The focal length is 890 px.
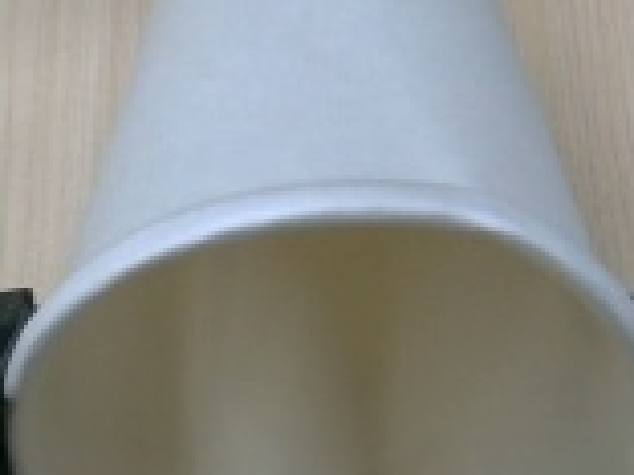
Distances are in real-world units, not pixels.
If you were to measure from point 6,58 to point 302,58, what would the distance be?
189 mm

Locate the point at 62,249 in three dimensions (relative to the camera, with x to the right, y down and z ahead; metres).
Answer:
(-0.065, 0.003, 0.219)

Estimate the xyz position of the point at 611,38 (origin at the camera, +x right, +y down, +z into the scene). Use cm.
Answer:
(6.8, -4.6, 21.6)

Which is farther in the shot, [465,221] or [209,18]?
[209,18]

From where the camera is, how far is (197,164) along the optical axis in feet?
0.222

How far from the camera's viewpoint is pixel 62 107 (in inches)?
9.13

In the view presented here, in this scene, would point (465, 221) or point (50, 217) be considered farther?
point (50, 217)

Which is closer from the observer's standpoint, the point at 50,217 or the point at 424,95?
the point at 424,95

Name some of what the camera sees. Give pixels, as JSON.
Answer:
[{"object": "paper cup", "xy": [327, 286]}]

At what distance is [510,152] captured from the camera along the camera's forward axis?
0.073m

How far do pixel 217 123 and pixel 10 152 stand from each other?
0.176 metres

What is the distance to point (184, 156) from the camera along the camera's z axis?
0.069 metres

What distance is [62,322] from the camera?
0.228 feet

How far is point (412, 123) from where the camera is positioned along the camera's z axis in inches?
2.72

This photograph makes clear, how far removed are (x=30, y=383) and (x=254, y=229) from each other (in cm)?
2.7

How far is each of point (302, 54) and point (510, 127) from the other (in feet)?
0.060

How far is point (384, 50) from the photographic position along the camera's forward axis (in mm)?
76

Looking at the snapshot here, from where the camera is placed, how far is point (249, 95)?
72 mm
